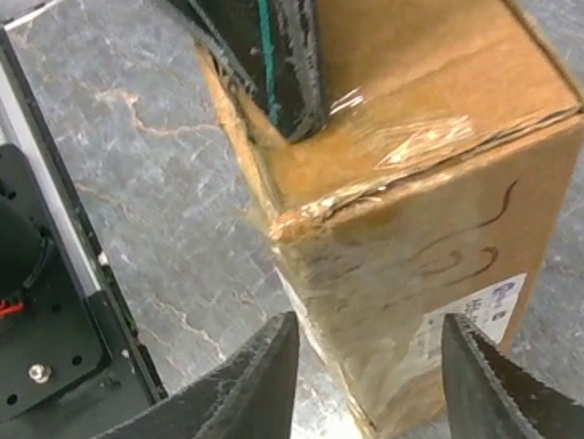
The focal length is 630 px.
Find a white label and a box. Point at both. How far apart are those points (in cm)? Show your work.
White label: pixel (489, 307), depth ~ 20.8 cm
Box: pixel (410, 214), depth ~ 13.4 cm
Offset across the image ~ 4.1 cm
Depth offset = 20.8 - 13.4 = 7.4 cm
Total distance = sqrt(offset across the image**2 + depth offset**2) = sqrt(4.1**2 + 7.4**2) = 8.5 cm
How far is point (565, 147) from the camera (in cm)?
13.9
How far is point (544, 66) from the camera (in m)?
0.138
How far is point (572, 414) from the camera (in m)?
0.088
